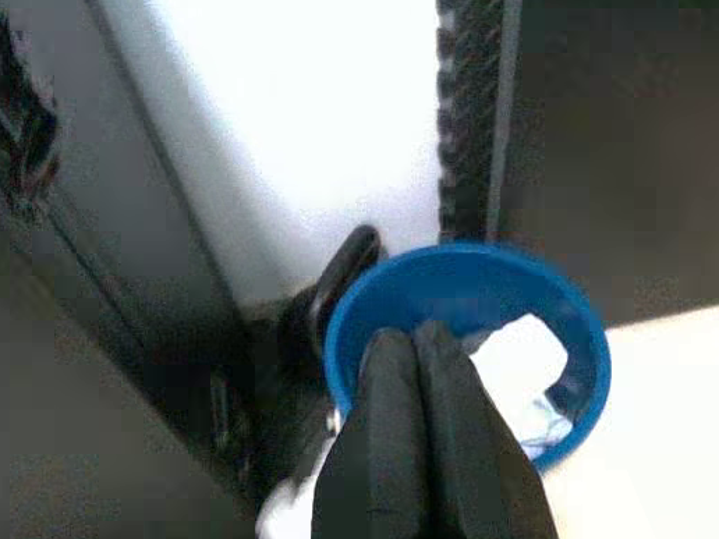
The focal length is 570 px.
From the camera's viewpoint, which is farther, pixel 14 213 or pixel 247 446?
pixel 247 446

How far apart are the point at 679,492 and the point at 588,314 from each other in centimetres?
34.3

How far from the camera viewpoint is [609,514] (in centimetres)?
77.3

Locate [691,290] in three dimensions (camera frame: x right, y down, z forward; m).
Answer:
(0.554, 0.035, 0.917)

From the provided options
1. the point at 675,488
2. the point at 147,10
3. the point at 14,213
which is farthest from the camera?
the point at 675,488

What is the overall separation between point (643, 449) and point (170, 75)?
2.722ft

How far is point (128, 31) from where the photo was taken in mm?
620

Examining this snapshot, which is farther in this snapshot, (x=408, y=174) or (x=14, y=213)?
(x=408, y=174)

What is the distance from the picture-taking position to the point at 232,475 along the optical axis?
616 mm

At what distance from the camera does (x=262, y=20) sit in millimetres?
634

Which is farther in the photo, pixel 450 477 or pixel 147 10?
pixel 147 10

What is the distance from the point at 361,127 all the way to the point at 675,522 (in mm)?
691

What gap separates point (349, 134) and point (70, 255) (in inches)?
19.43

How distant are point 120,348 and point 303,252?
1.856 feet

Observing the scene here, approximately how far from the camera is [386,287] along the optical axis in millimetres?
743

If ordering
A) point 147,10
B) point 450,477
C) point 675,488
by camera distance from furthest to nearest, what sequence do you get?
point 675,488 → point 147,10 → point 450,477

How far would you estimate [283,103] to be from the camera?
72.8cm

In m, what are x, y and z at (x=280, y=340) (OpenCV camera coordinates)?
(-0.133, 0.120, 0.954)

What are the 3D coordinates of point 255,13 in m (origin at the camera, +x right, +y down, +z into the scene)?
(-0.118, -0.291, 0.627)

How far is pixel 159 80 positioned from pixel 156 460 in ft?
1.446

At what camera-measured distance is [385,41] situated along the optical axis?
2.220 ft

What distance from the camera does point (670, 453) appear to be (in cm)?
80.9

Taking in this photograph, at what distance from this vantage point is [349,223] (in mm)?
919
